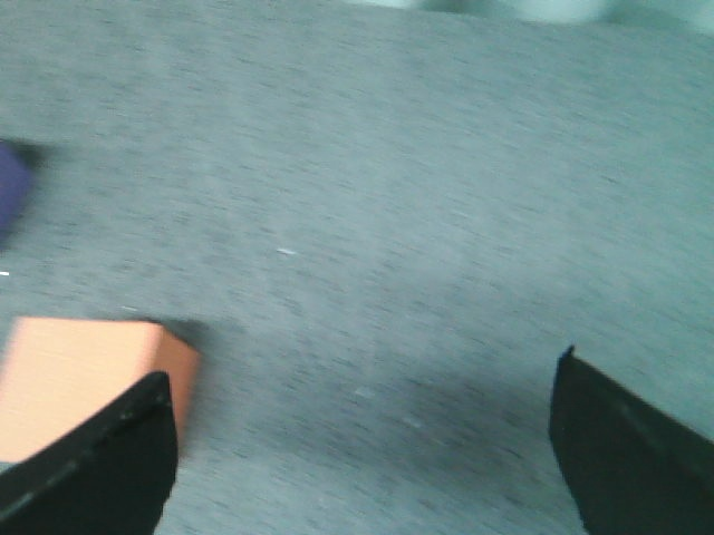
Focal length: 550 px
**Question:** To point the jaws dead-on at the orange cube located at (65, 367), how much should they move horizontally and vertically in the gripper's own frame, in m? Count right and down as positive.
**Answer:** [-0.126, 0.056]

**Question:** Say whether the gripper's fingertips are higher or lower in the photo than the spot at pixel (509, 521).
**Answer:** higher

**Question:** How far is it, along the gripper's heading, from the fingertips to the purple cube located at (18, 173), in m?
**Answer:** 0.230

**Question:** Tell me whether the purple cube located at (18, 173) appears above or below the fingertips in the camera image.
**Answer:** above

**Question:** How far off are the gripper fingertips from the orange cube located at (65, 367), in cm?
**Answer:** 17.2

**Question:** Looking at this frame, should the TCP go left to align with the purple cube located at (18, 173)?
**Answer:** yes

